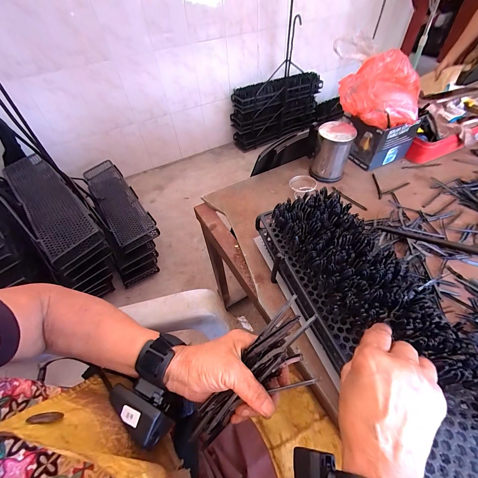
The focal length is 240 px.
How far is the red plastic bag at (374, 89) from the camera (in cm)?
53.7
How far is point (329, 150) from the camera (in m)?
0.543
